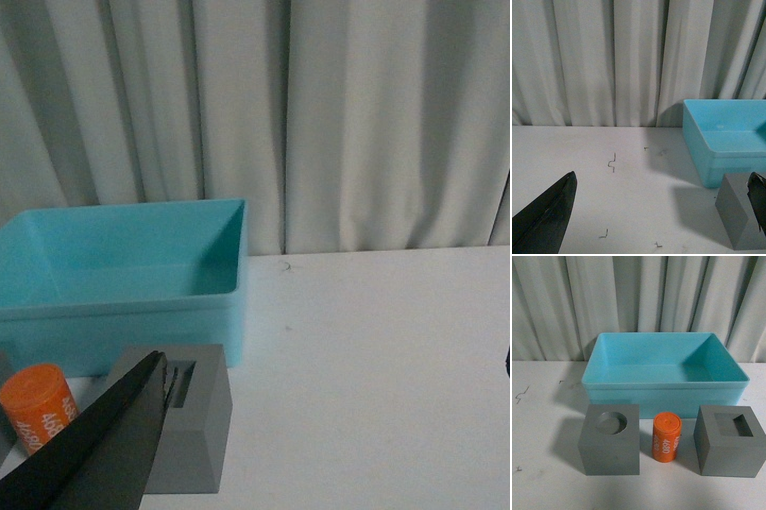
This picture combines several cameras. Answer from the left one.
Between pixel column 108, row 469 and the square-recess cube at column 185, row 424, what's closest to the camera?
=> pixel column 108, row 469
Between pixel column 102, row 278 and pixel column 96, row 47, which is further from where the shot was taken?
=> pixel column 102, row 278
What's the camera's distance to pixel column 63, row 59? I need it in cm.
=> 50.5 centimetres
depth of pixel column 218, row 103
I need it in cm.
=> 53.2 centimetres
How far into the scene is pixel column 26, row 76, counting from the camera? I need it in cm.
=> 55.0 centimetres
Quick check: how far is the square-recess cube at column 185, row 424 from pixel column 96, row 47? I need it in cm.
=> 44.1 centimetres
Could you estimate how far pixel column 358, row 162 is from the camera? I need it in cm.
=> 57.5 centimetres
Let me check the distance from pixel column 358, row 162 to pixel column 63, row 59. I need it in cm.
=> 38.3 centimetres
